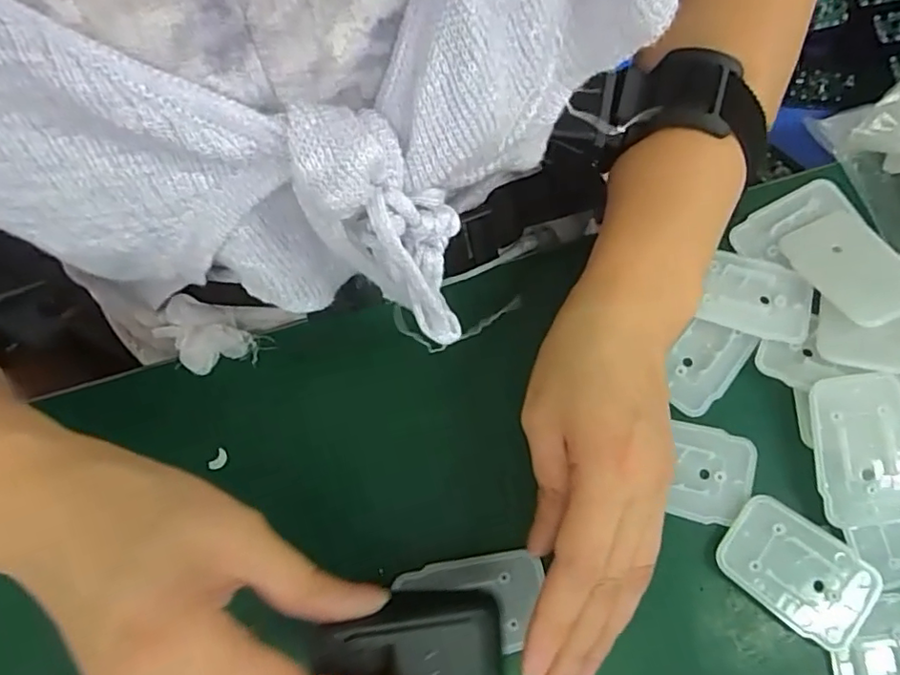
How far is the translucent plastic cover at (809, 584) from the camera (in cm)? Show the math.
Edge pixels: (729, 528), (866, 619)
Real size ≈ 7.4 cm
Size in the image = √((866 − 729)² + (619 − 528)²) = 164 px
Focal length ≈ 570 px
Distance from the camera = focal length × real size / size in the image = 570 × 7.4 / 164 = 25.7 cm
